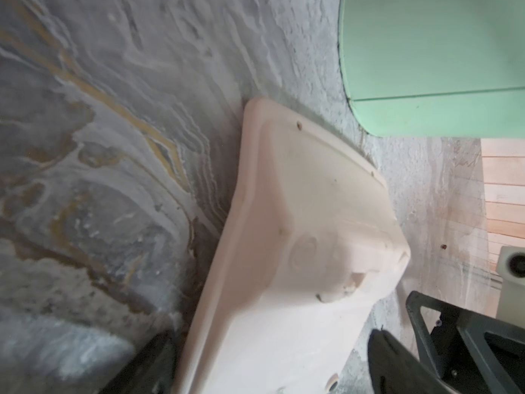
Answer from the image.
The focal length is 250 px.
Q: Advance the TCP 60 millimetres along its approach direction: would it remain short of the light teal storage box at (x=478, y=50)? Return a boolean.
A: False
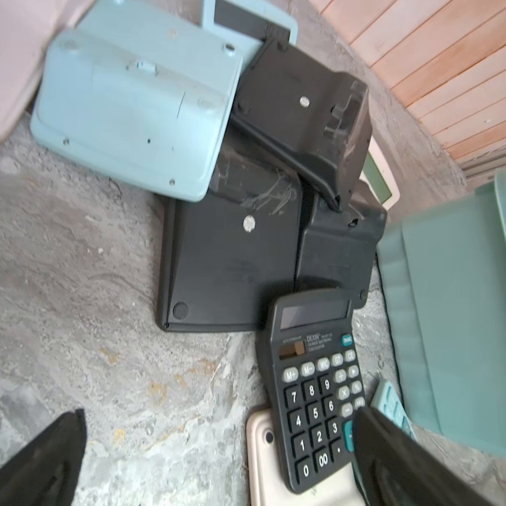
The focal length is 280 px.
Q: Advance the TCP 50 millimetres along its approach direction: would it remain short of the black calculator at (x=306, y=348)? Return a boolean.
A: True
